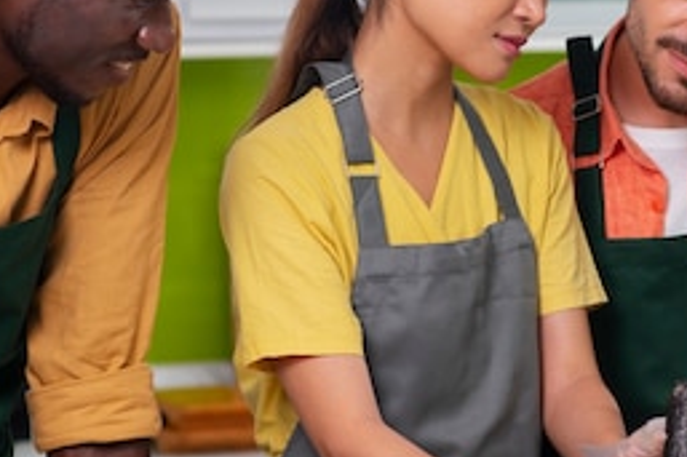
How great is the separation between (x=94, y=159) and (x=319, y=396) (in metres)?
0.35

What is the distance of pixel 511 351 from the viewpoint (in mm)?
2834

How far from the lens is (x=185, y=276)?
193 inches

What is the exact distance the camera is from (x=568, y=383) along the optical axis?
2.87 m

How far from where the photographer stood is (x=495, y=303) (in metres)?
2.83

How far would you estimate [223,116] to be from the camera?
4.85 metres

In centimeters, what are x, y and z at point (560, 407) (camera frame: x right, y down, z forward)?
(25, 21, 286)

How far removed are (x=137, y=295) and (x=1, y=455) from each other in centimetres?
24

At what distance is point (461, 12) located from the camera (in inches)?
108

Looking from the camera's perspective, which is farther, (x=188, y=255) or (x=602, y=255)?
(x=188, y=255)

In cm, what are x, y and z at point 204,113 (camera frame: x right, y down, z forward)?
(-27, -22, 485)

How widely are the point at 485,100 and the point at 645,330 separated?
0.34 m

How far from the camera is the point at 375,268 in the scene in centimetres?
277

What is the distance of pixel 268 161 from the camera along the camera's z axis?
277 cm

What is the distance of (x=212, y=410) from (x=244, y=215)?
1654 mm

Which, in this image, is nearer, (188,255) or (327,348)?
(327,348)

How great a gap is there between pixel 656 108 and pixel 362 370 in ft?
1.99

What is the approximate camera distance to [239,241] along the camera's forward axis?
2742 millimetres

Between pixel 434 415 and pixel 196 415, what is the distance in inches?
62.9

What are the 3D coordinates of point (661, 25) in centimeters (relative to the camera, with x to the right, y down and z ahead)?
(37, -24, 293)

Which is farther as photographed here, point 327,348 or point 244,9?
point 244,9
